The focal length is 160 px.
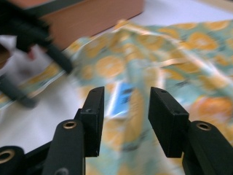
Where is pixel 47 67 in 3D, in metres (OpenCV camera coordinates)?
(-0.116, -0.033, 0.260)

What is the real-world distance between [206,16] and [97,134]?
0.355 meters

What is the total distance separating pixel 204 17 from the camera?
0.320 metres

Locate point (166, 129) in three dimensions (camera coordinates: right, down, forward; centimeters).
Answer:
(2.4, 2.0, 7.7)

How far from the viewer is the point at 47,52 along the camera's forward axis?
0.188 m

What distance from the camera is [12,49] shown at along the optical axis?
0.302 metres

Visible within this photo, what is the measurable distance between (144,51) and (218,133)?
0.210 metres

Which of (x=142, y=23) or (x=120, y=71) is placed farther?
(x=142, y=23)

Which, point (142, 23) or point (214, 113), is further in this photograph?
point (142, 23)

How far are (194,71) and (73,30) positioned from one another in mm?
201

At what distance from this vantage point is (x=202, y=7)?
0.343 metres

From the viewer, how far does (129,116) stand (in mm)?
194

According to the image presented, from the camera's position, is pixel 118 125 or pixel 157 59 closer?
pixel 118 125

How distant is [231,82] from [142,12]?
9.07 inches

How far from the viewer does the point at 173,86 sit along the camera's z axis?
0.217m

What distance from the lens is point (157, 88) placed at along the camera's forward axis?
0.318 feet

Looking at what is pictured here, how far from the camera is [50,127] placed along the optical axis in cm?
19.6

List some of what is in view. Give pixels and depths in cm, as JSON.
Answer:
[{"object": "tube", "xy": [122, 95], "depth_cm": 21.3}]
